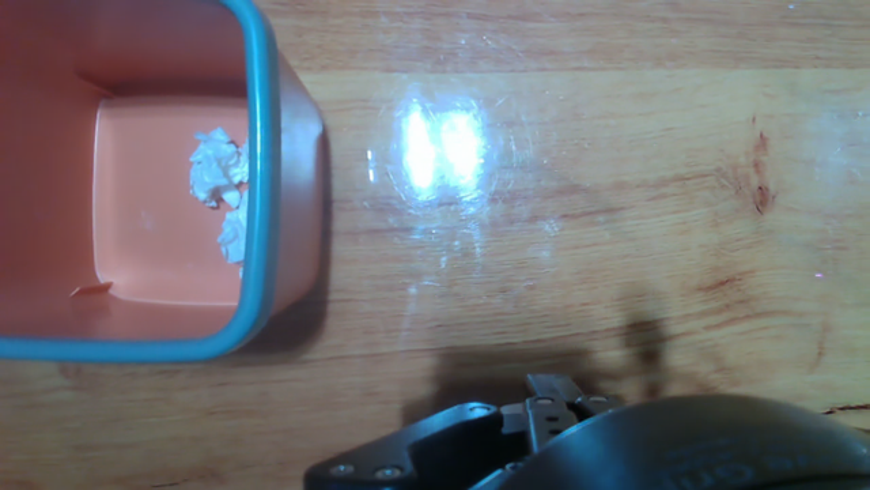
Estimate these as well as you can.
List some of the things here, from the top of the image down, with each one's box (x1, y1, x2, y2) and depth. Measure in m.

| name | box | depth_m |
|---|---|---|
| orange plastic bin | [0, 0, 324, 362] | 0.394 |
| crumpled white paper | [190, 128, 249, 208] | 0.364 |
| crumpled white paper | [218, 191, 249, 264] | 0.356 |

